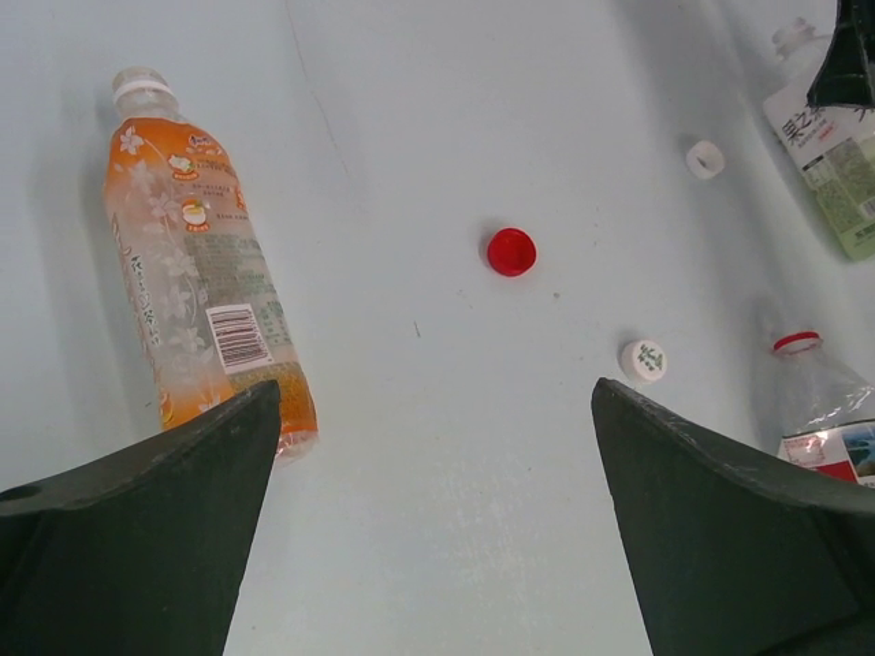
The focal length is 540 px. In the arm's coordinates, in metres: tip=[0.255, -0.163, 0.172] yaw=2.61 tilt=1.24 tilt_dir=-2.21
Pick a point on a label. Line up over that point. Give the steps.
Label: pixel (840, 451)
Where the gripper would land: (349, 458)
Offset right in the picture ~ 0.326 m
Offset up in the picture ~ 0.010 m
Picture right, in the arm's axes = (cos(yaw), sin(yaw)) = (cos(2.61), sin(2.61)) = (-0.862, 0.507)
Picture up, in the arm's axes = (-sin(yaw), cos(yaw)) = (-0.507, -0.862)
Move = offset right * picture right + offset up * picture up = 0.326 * (-0.862, 0.507) + 0.010 * (-0.507, -0.862) = (-0.286, 0.157) m
New position = tip + move = (0.255, -0.163) + (-0.286, 0.157) = (-0.031, -0.006) m
Length of the move = sqrt((-0.286)**2 + 0.157**2) = 0.326 m
Lined up before moving (within 0.02 m)? 0.326 >= 0.02, so no
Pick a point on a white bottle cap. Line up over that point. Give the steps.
White bottle cap: pixel (643, 361)
Where the gripper would land: (349, 458)
Offset right in the picture ~ 0.201 m
Offset up in the picture ~ 0.072 m
Picture right, in the arm's axes = (cos(yaw), sin(yaw)) = (cos(2.61), sin(2.61)) = (-0.862, 0.507)
Picture up, in the arm's axes = (-sin(yaw), cos(yaw)) = (-0.507, -0.862)
Move = offset right * picture right + offset up * picture up = 0.201 * (-0.862, 0.507) + 0.072 * (-0.507, -0.862) = (-0.210, 0.040) m
New position = tip + move = (0.255, -0.163) + (-0.210, 0.040) = (0.045, -0.123) m
Length of the move = sqrt((-0.210)**2 + 0.040**2) = 0.214 m
Lined up before moving (within 0.02 m)? 0.214 >= 0.02, so no
